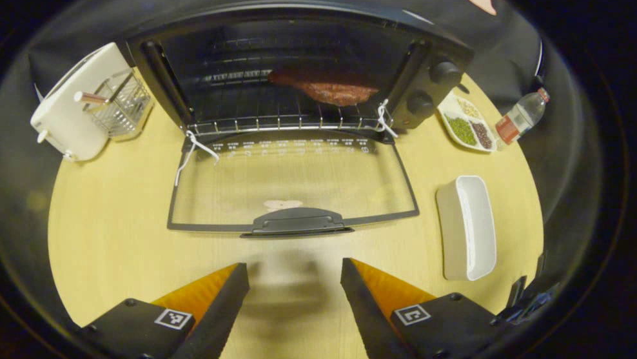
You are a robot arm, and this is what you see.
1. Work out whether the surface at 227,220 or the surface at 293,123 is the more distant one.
surface at 293,123
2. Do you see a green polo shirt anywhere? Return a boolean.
false
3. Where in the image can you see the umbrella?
not in frame
